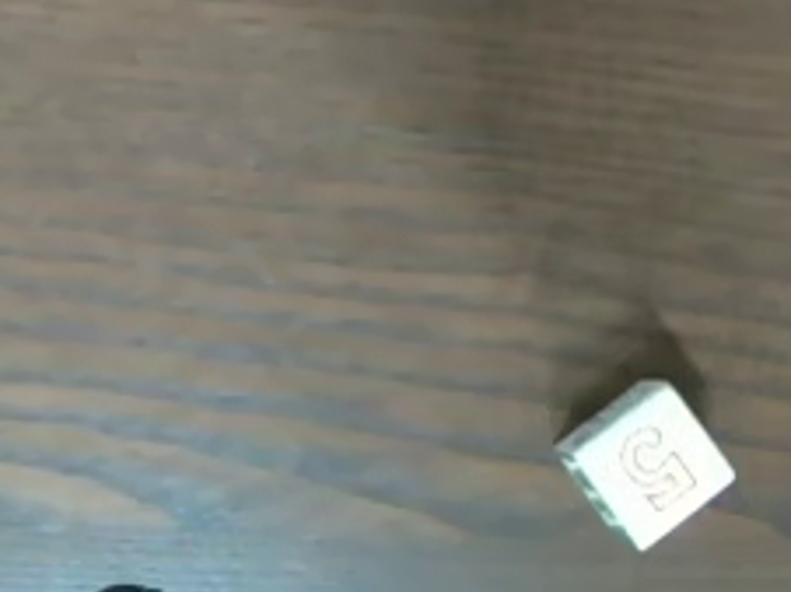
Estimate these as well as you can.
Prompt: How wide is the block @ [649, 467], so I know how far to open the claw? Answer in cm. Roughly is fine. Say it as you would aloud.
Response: Three centimetres

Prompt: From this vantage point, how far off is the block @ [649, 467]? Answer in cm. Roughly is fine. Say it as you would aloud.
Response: Twenty-eight centimetres

